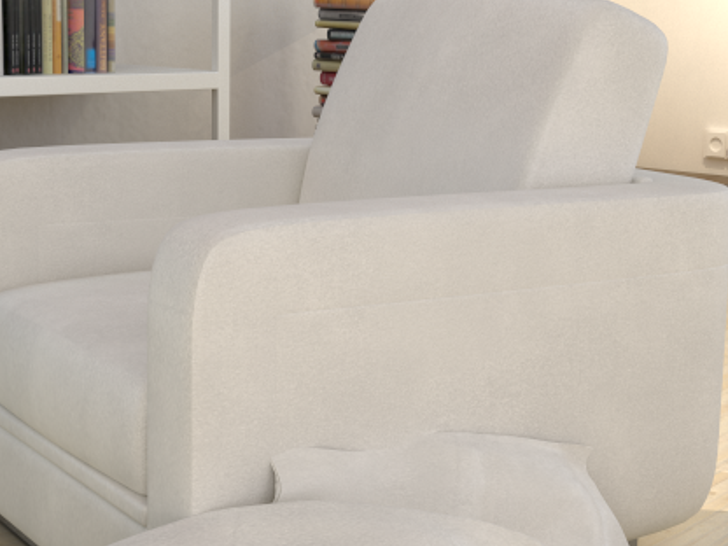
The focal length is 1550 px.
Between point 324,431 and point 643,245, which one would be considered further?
point 643,245

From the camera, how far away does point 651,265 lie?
84.0 inches

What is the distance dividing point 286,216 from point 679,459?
0.75 m

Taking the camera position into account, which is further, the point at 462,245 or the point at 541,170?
the point at 541,170

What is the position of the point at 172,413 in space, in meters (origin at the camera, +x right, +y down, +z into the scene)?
(-0.22, 0.16, 1.83)

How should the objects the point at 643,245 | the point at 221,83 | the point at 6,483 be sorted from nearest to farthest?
the point at 643,245
the point at 6,483
the point at 221,83

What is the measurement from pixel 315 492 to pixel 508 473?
0.27 m

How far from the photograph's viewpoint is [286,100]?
4964mm

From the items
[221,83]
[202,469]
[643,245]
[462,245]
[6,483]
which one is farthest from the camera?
[221,83]

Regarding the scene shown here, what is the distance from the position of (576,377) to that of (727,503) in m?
0.67

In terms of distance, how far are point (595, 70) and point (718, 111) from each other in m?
4.22

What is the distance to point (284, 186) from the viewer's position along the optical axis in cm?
270

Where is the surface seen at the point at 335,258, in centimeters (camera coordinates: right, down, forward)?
(-3, -2, 186)

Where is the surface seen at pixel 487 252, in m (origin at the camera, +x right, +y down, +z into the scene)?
(0.16, -0.03, 1.97)

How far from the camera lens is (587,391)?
6.91ft

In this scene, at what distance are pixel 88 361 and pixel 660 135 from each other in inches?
186

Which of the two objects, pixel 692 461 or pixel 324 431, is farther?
pixel 692 461

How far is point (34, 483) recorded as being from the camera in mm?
2257

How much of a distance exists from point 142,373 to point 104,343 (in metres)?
0.13

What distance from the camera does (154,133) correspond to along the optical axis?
4541 mm

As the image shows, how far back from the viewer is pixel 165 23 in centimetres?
452

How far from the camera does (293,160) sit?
2703 mm

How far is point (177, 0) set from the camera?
14.9 feet
